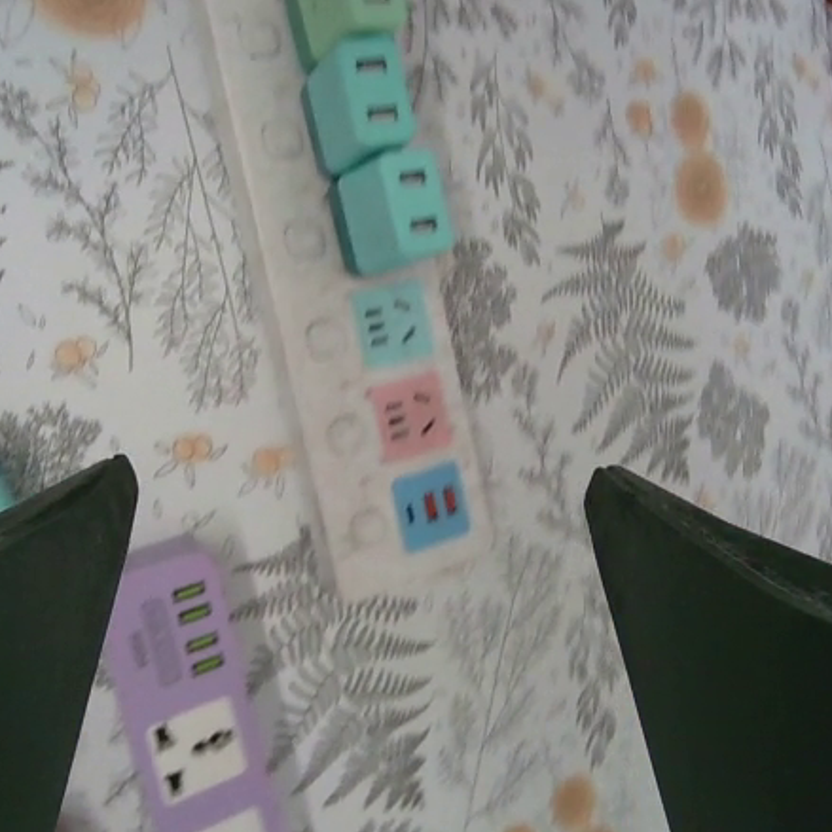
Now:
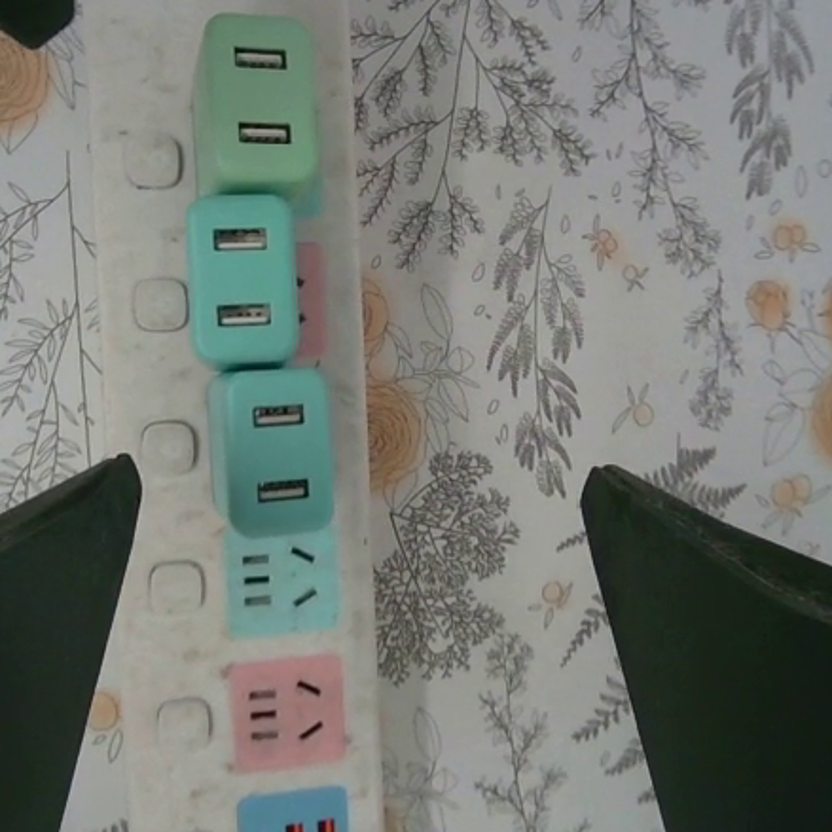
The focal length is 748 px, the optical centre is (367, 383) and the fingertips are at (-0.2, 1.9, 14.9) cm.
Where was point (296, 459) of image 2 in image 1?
[426, 207]
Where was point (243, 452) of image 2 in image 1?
[397, 204]
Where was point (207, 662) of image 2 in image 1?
[355, 389]
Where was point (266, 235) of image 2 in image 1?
[385, 60]
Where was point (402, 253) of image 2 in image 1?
[409, 102]
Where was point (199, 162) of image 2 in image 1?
[309, 28]
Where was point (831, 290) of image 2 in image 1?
[674, 106]
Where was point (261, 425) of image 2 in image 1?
[404, 186]
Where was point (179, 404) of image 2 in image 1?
[306, 209]
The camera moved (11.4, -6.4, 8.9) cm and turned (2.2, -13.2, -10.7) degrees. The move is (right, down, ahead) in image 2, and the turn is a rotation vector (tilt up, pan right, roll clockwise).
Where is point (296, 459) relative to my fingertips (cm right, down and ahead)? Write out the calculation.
In image 1: (426, 207)
Lens distortion: small
Without the rotation = (426, 207) rotated by (-2.2, 13.2, 10.7) degrees = (635, 260)
Shift in x = 635 - 296 = 339 px
Pixels from centre = 635 - 367 = 268 px
Depth = (focal length * move right - pixels from centre * move ahead) / shift = (748 * 11.4 - 268 * 8.9) / 339 = (8527.2 - 2385.2) / 339 = 6142 / 339 = 18.1 cm
Right of the camera = (x - centre x) * depth / focal length = (296 - 367) * 18.1 / 748 = -1.7 cm
Down from the camera = (y - centre y) * depth / focal length = (459 - 383) * 18.1 / 748 = 1.8 cm
Offset = (right, down, depth) - fingertips = (-1.7, 1.8, 18.1) - (-0.2, 1.9, 14.9) = (-1.5, -0.1, 3.2) cm
If I closed now, would that point be between the fingertips? no
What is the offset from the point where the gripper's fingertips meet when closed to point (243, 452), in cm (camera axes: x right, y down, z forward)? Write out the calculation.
In image 1: (397, 204)
Lens distortion: small
Without the rotation = (397, 204) rotated by (-2.2, 13.2, 10.7) degrees = (604, 253)
Shift in x = 604 - 243 = 361 px
Pixels from centre = 604 - 367 = 237 px
Depth = (focal length * move right - pixels from centre * move ahead) / shift = (748 * 11.4 - 237 * 8.9) / 361 = (8527.2 - 2109.3) / 361 = 6417.9 / 361 = 17.8 cm
Right of the camera = (x - centre x) * depth / focal length = (243 - 367) * 17.8 / 748 = -3.0 cm
Down from the camera = (y - centre y) * depth / focal length = (452 - 383) * 17.8 / 748 = 1.6 cm
Offset = (right, down, depth) - fingertips = (-3.0, 1.6, 17.8) - (-0.2, 1.9, 14.9) = (-2.8, -0.3, 2.9) cm
If I closed now, would that point be between the fingertips? no
